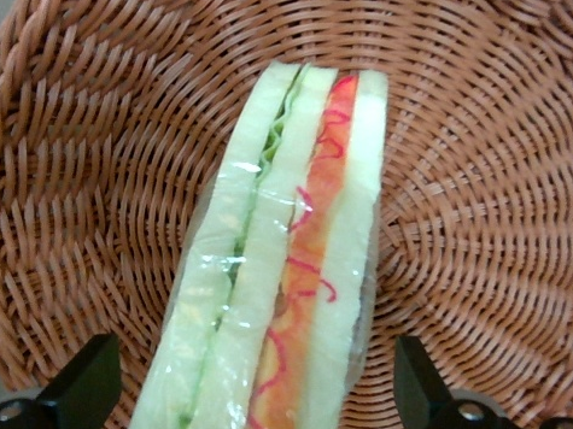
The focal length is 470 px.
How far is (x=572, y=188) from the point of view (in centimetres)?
18.9

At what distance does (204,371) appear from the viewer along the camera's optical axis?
0.116 meters

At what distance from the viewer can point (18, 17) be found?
15.5 cm

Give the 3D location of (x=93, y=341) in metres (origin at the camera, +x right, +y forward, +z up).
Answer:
(-0.058, 0.144, -0.038)

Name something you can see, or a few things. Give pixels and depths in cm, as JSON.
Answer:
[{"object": "sandwich", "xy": [279, 298], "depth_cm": 12.7}, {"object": "reddish-brown wicker basket", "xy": [509, 177], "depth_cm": 18.9}]

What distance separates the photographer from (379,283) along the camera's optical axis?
20.7cm

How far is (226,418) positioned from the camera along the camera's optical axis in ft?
0.366

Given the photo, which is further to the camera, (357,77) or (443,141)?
(443,141)

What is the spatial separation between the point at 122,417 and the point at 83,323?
0.045m

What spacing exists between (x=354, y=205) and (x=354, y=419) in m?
0.131

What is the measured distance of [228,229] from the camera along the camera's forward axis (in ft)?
0.444

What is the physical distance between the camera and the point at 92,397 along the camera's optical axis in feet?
0.433

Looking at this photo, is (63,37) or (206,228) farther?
(63,37)

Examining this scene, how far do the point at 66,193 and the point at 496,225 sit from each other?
18.1 centimetres

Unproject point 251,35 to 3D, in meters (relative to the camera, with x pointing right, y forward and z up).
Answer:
(-0.014, 0.192, 0.075)

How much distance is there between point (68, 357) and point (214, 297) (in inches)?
4.48

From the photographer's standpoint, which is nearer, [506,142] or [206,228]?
[206,228]

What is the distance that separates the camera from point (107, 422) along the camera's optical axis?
8.05 inches
